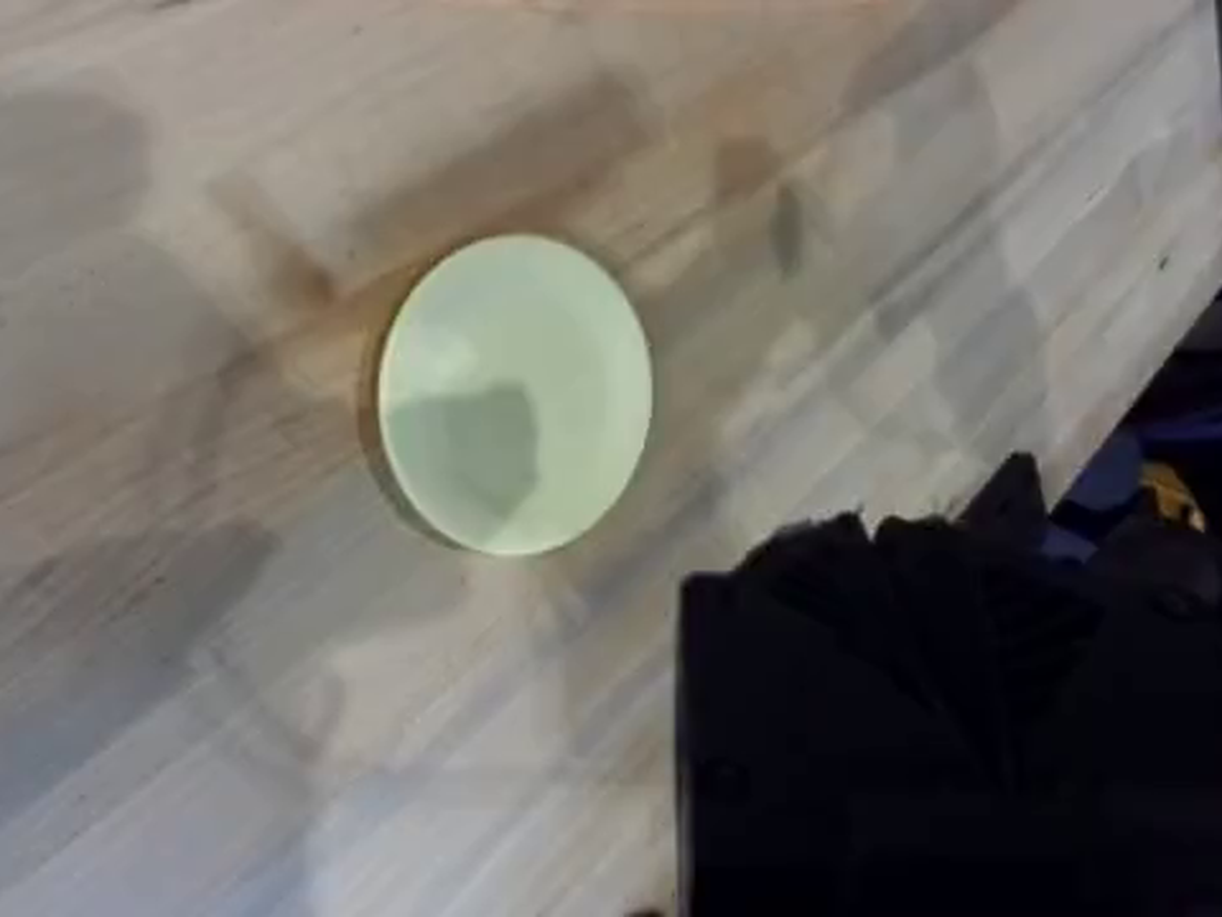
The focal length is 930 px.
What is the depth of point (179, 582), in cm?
26.9
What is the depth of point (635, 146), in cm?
36.2
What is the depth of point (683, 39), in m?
0.37
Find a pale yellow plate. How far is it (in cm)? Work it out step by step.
Pixel: (515, 390)
Edges: (514, 238), (514, 554)
Span in pixels = 554 − 238 = 316 px
Actual span ≈ 11.3 cm
Distance = focal length × actual span / span in pixels = 930 × 11.3 / 316 = 33.3 cm
